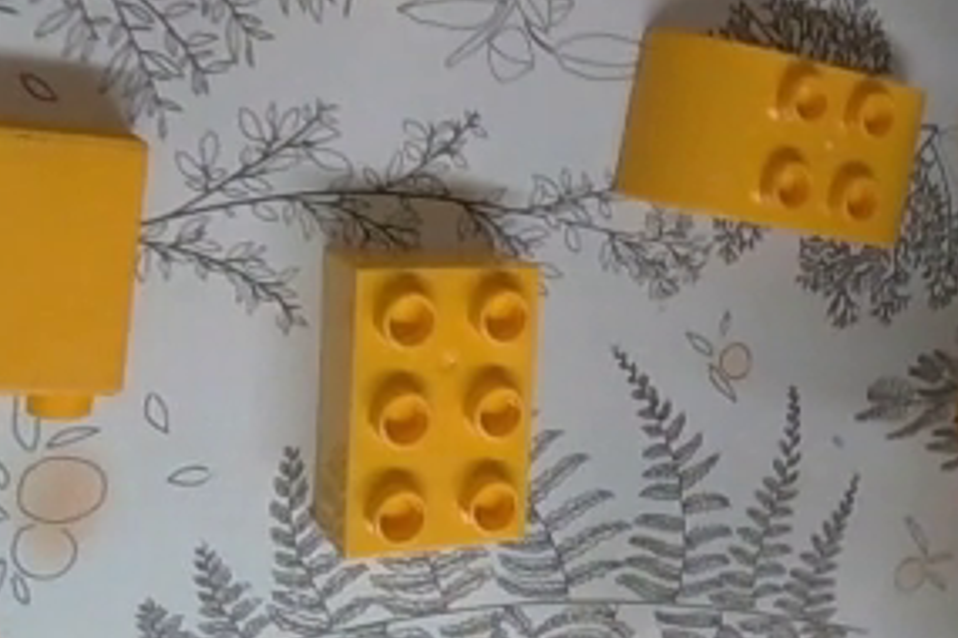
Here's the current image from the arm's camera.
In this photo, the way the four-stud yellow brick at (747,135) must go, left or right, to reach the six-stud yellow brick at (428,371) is left.
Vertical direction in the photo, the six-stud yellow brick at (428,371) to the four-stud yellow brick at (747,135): up.
